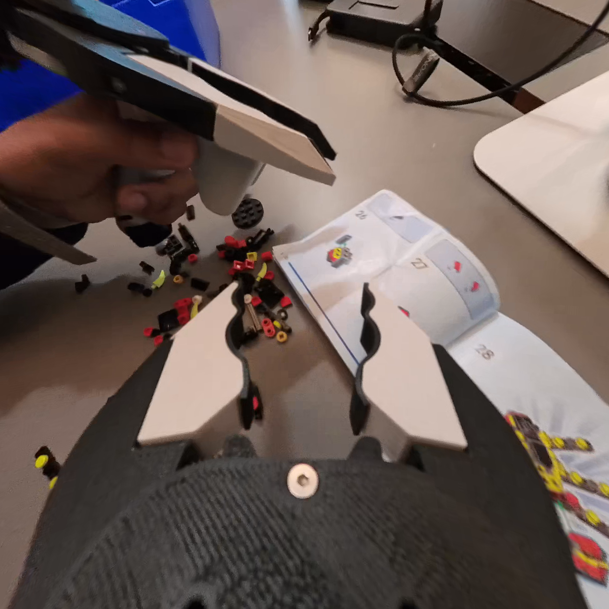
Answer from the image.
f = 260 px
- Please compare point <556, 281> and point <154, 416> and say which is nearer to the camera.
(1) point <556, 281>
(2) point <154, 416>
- (2) point <154, 416>
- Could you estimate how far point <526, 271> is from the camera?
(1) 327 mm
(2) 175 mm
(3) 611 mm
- (2) 175 mm
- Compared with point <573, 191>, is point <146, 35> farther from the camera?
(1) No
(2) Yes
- (1) No
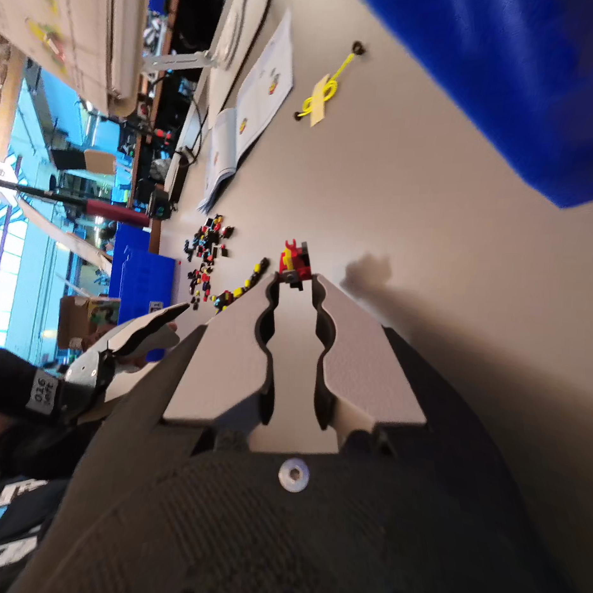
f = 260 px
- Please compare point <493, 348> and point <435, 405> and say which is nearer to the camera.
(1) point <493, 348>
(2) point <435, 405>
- (2) point <435, 405>
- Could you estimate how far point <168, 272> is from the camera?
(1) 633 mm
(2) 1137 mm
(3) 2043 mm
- (1) 633 mm
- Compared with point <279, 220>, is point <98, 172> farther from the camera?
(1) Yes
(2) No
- (1) Yes
